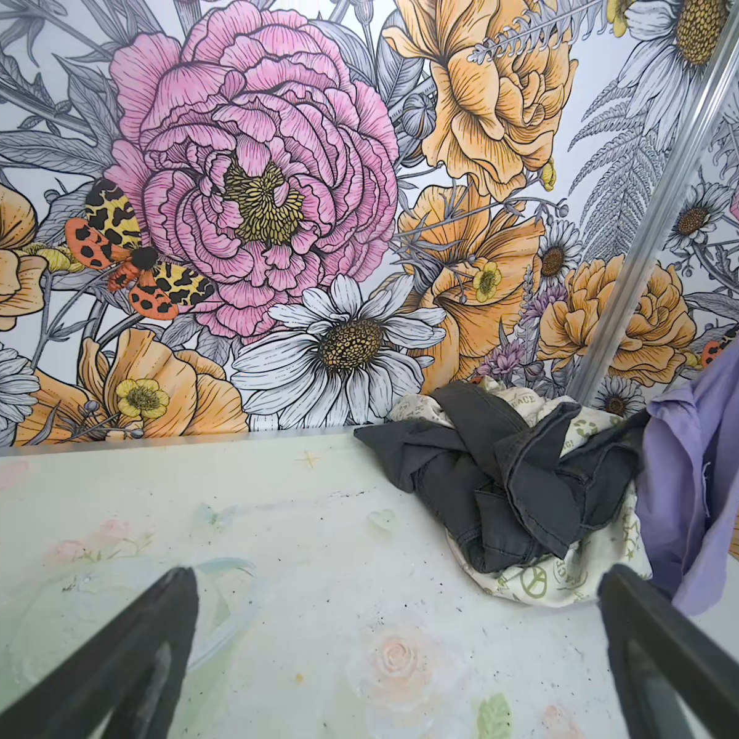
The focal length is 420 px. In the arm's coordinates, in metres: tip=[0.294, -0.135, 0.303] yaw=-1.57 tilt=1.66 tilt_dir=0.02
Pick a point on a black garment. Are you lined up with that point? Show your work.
Black garment: pixel (515, 499)
Going straight down, the gripper lands: below the picture
Offset right in the picture ≈ 0.170 m
Offset up in the picture ≈ 0.279 m
Picture right, in the arm's axes = (cos(yaw), sin(yaw)) = (cos(-1.57), sin(-1.57)) = (0.001, -1.000)
Picture up, in the arm's axes = (-sin(yaw), cos(yaw)) = (1.000, 0.001)
Move = offset right × picture right + offset up × picture up = 0.170 × (0.001, -1.000) + 0.279 × (1.000, 0.001) = (0.279, -0.170) m
New position = tip + move = (0.294, -0.135) + (0.279, -0.170) = (0.573, -0.305) m
Distance to move = √(0.279² + (-0.170)²) = 0.327 m
Lined up (within 0.02 m)? 0.327 ≥ 0.02, so no
